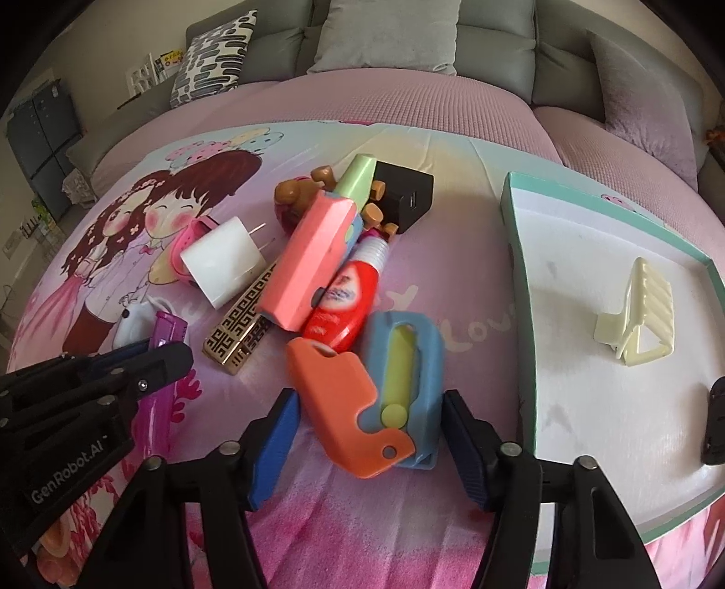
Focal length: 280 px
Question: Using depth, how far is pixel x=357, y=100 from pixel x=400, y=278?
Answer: roughly 396 mm

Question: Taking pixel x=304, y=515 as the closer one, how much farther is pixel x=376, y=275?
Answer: roughly 55 mm

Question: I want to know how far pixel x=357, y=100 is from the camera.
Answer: roughly 392 mm

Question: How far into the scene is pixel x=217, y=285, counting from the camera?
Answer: roughly 146 mm

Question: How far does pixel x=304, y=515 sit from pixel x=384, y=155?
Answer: roughly 275 mm

